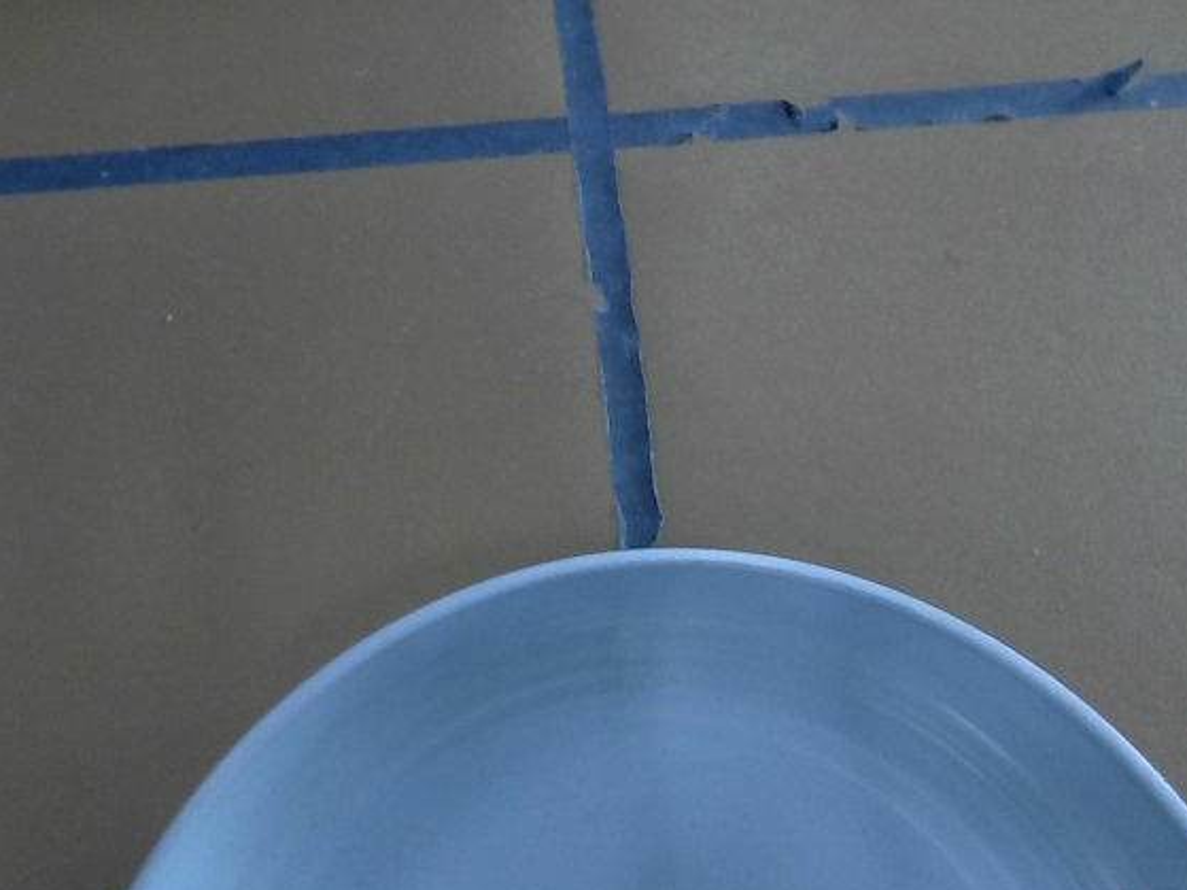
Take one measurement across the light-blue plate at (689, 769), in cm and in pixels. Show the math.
Physical size ≈ 16.4 cm
Edges: (204, 784), (1164, 784)
Apparent size = 1164 - 204 = 960 px
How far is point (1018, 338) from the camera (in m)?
0.217
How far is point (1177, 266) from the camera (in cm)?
22.3
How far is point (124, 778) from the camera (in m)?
0.191
